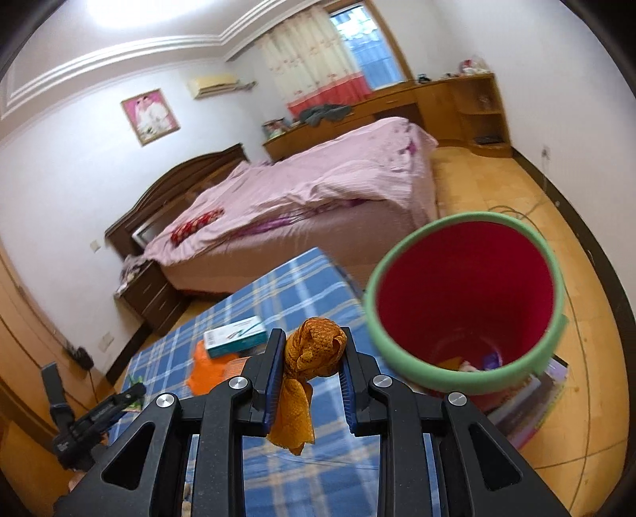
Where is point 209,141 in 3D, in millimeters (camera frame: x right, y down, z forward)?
(-1279, -1625, 2552)

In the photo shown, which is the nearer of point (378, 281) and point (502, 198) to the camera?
point (378, 281)

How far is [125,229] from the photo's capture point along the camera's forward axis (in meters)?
1.718

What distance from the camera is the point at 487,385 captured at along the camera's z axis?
0.149 metres

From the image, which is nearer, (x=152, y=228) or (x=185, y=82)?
(x=152, y=228)

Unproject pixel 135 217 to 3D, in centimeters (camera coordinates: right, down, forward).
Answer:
(-162.5, -50.2, 179.8)

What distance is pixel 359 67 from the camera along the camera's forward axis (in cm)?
232.0

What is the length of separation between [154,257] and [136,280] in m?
0.239

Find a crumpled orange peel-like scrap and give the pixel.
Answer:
(313, 354)

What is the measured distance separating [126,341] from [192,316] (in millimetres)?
760

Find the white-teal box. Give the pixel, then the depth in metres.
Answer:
(234, 336), 0.321 metres

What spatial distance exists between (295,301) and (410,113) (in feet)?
9.707

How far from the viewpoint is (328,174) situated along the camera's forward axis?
2.963ft

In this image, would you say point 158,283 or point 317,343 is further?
point 158,283

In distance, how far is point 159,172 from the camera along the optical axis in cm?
203.7

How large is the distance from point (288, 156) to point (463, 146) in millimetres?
2398

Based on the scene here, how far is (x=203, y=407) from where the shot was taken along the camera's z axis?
0.215 feet

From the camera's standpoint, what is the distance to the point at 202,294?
169.1 centimetres

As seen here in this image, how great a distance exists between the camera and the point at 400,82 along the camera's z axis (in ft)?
7.896
